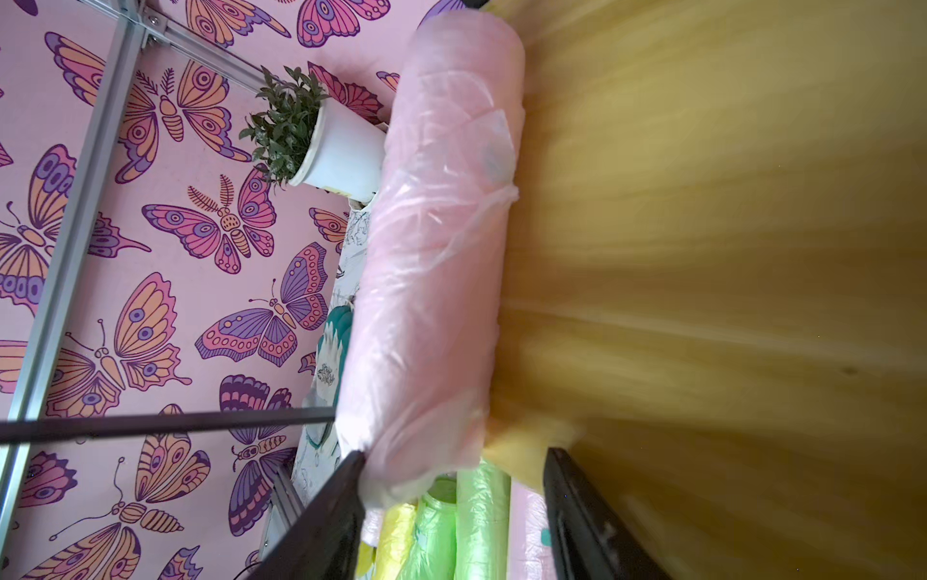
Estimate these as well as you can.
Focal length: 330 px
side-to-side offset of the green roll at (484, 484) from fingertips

Looks like 2.4 centimeters right.

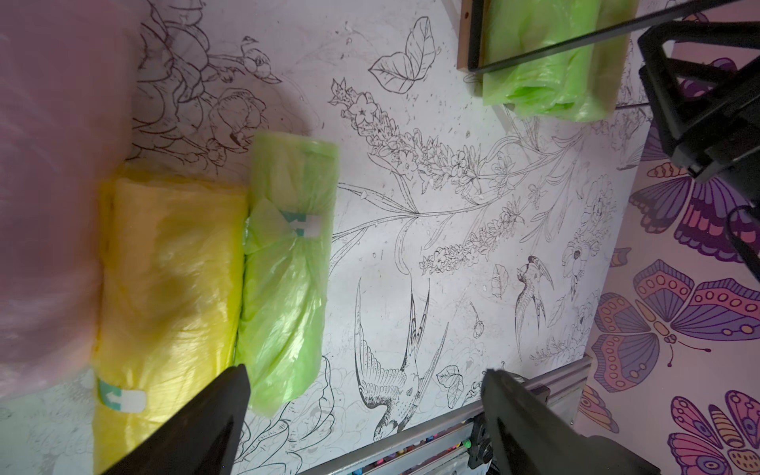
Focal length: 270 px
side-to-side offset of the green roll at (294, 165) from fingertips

Looks like 3.3 centimeters left.

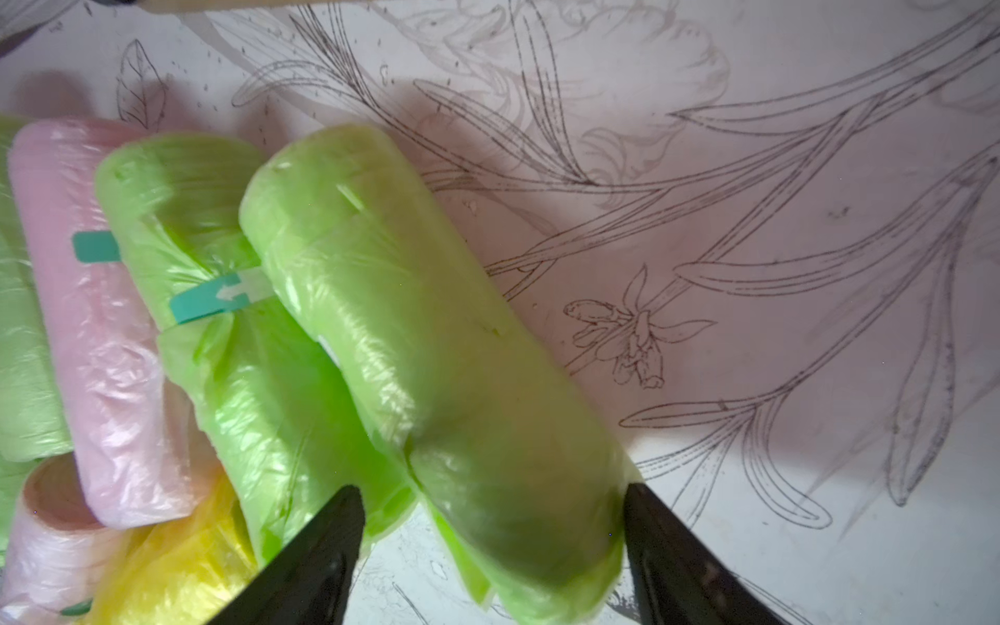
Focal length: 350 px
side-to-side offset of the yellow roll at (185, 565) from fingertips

Looks like 11.5 centimeters left.

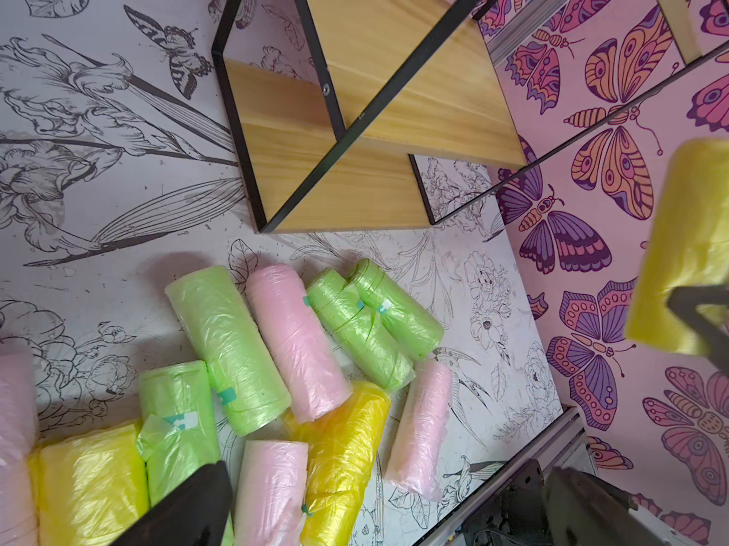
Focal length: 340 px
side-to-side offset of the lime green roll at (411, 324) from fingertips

Looks like 2.4 centimeters right.

